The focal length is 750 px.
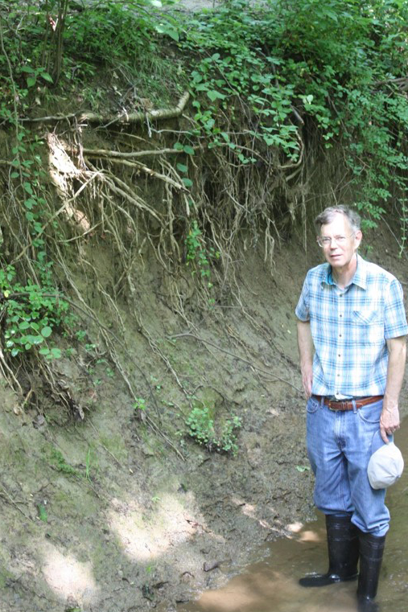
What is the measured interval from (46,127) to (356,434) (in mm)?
2817

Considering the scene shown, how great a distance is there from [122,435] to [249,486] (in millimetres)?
924

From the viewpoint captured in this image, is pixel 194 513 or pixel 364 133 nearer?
pixel 194 513

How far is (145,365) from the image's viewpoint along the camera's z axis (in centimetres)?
523

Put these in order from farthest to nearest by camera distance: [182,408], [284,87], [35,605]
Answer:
[284,87] > [182,408] > [35,605]

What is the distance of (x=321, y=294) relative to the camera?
3.91 meters

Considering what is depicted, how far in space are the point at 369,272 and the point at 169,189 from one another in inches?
92.6

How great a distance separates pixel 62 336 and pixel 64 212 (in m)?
0.85

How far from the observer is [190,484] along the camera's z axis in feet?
15.7

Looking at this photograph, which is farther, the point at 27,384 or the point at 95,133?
the point at 95,133

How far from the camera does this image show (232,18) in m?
6.61

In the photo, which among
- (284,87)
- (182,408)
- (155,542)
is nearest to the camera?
(155,542)

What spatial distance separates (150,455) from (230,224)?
239 centimetres

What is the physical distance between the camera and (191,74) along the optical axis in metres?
6.05

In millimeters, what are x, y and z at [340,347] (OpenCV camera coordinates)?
(687, 207, 3847)

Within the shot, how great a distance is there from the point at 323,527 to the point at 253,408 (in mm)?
1087

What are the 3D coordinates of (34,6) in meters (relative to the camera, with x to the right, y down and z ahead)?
(-1.24, -2.20, 5.31)

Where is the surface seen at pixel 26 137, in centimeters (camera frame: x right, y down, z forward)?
(-116, -111, 483)

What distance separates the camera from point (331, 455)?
13.1 feet

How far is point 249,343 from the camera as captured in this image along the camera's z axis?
6.14m

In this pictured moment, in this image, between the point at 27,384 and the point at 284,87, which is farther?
the point at 284,87

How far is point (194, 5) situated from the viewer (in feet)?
23.2

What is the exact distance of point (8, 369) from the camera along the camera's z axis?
4.38 m
